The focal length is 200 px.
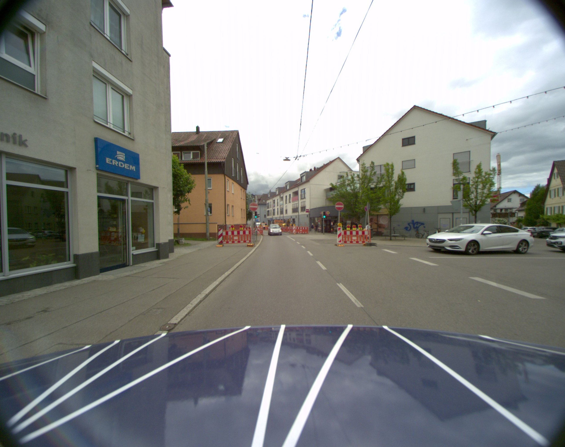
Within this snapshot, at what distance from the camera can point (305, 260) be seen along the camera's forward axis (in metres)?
8.98

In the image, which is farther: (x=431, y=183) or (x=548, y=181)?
(x=548, y=181)

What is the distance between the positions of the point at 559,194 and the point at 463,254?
4260 centimetres

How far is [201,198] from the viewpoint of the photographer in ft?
68.5

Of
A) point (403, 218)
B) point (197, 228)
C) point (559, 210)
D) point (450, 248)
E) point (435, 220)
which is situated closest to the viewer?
point (450, 248)

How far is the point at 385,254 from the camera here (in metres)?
10.2

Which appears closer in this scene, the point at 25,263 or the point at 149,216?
the point at 25,263

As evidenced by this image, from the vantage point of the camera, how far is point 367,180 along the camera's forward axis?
73.5ft

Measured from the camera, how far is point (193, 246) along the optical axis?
14255 mm

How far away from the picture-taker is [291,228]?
31.6 m

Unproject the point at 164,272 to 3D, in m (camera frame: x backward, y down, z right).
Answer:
(-6.69, 1.57, -4.02)

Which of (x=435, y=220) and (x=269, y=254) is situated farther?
(x=435, y=220)

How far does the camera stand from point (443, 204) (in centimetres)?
2208

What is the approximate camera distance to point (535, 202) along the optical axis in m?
38.2

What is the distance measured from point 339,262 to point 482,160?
2302 cm

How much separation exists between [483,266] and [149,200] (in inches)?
516

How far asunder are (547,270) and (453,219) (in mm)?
18049

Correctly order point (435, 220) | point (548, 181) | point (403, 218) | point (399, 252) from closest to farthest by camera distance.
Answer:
point (399, 252)
point (435, 220)
point (403, 218)
point (548, 181)

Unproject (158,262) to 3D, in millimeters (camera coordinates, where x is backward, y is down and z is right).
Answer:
(-8058, 1475, -5087)

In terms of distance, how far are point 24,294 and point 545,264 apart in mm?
16128

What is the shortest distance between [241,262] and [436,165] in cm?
2492

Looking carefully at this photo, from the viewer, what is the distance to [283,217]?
5834cm

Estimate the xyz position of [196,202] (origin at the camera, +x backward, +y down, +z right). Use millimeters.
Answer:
(-20953, -2398, -9253)
